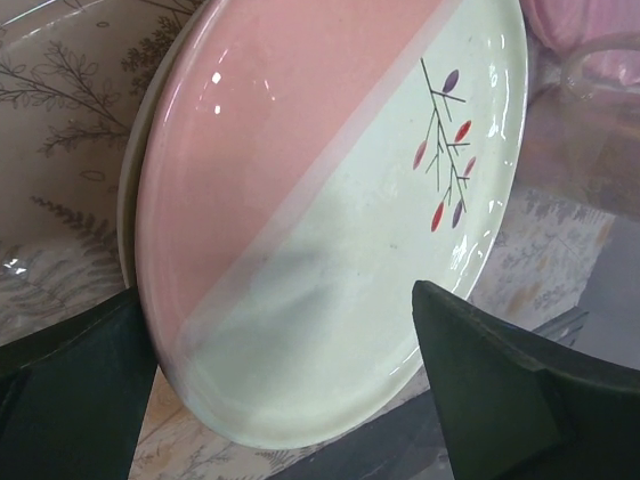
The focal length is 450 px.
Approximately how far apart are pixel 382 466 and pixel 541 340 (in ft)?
1.37

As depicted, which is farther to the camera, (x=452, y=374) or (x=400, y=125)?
(x=400, y=125)

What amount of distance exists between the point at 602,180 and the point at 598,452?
0.31m

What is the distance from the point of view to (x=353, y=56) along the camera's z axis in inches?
5.77

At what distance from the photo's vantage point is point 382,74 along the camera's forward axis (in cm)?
16.0

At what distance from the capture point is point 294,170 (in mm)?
146

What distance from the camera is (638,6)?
0.40 meters

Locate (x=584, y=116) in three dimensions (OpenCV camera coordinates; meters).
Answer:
(0.190, -0.089, 0.329)

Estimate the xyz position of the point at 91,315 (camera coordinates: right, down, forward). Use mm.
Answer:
(-54, 18, 103)

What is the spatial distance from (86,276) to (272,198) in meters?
0.09

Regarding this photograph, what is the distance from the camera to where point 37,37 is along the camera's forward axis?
0.446 ft

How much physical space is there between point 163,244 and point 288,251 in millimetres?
54

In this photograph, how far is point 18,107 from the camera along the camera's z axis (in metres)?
0.14

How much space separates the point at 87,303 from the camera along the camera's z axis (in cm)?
18.2

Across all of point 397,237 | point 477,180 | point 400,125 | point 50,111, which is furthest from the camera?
point 477,180

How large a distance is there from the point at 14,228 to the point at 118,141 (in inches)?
1.90

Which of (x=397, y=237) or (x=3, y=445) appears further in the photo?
(x=397, y=237)

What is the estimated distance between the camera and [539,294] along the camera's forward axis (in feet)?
1.83

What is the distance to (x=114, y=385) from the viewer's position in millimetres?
104

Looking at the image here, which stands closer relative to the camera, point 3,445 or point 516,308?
point 3,445

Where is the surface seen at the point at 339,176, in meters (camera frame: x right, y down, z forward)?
(0.007, -0.023, 0.162)

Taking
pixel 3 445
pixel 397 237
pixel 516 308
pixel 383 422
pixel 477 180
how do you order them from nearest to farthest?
pixel 3 445
pixel 397 237
pixel 477 180
pixel 383 422
pixel 516 308

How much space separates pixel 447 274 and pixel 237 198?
14.9 cm
